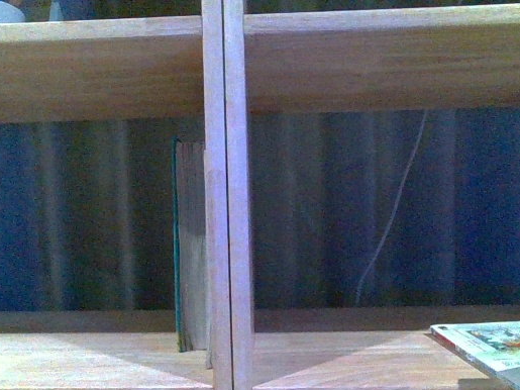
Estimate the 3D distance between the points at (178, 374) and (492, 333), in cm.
37.2
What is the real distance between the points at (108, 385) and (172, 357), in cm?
8.2
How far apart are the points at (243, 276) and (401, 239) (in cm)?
57.4
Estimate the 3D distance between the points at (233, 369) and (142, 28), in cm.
32.3
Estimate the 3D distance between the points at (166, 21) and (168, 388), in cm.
34.4
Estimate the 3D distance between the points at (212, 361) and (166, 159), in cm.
23.2
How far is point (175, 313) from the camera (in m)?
0.48
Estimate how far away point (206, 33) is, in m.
0.35
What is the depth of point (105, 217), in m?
0.76
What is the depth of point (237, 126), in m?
0.36
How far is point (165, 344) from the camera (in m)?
0.48
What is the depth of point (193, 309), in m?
0.48
